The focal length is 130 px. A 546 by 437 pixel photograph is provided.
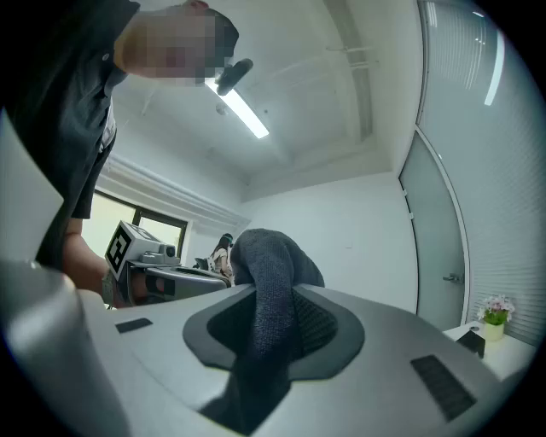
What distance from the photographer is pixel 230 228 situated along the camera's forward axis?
283.5 cm

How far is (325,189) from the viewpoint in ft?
6.791

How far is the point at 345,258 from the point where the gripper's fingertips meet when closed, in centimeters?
186.3

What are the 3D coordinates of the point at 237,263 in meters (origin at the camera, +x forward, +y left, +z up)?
(0.114, 0.034, -0.042)

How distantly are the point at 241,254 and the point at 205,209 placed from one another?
2294 mm

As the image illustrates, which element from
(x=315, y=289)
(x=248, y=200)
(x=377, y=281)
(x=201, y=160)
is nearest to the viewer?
(x=315, y=289)

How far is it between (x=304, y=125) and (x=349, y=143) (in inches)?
36.90

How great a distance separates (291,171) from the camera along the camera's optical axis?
8.662 ft

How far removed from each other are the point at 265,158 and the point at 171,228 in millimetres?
2399

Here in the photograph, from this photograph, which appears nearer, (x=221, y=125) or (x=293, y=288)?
(x=293, y=288)

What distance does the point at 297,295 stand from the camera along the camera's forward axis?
89 mm

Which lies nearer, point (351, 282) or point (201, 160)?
point (351, 282)

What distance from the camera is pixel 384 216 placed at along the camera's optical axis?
4.783 feet

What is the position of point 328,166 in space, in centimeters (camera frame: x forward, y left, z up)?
(220.9, -101.1, 98.2)

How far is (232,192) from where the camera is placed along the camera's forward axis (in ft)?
9.487

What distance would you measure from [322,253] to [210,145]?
2.971 metres

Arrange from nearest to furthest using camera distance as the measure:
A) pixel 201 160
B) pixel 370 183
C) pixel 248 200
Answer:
pixel 370 183
pixel 201 160
pixel 248 200

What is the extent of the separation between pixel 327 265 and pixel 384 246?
32.42 inches

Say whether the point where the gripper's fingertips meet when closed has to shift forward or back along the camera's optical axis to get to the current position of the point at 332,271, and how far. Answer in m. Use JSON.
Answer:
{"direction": "forward", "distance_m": 1.532}

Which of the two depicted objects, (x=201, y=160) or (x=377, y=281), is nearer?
(x=377, y=281)

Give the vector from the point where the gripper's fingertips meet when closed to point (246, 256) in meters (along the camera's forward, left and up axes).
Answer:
(0.004, 0.018, 0.019)

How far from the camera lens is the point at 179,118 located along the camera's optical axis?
1693mm

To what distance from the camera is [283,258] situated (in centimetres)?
10.8

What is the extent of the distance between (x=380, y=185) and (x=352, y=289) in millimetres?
1552

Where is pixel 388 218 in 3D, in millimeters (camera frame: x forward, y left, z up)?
(1419, -1566, 5)

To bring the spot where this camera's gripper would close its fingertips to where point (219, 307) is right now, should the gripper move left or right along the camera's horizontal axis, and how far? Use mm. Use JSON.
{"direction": "left", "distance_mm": 25}

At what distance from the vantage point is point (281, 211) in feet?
7.943
